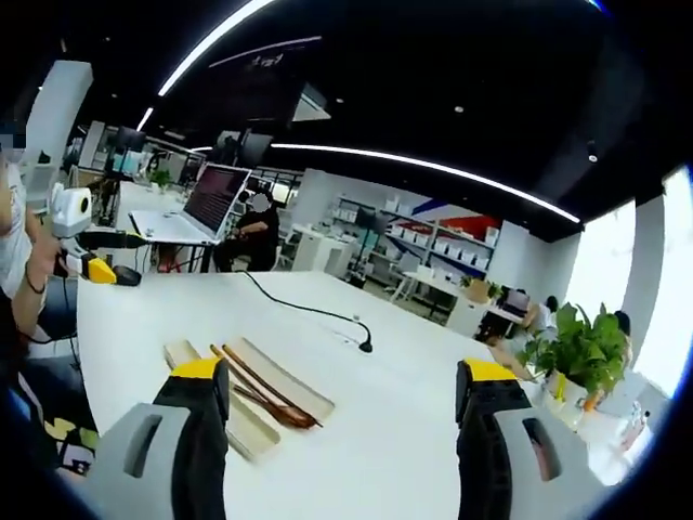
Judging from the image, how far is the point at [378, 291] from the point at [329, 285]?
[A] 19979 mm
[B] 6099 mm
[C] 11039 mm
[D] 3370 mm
D
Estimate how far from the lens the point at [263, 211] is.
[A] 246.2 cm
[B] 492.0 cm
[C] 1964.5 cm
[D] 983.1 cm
A
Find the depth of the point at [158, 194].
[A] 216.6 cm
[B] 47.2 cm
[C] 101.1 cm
A
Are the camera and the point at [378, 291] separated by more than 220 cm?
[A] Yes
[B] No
A
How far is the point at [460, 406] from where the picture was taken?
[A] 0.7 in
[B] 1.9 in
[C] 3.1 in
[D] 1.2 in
C
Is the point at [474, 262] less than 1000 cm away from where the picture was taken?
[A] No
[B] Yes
B
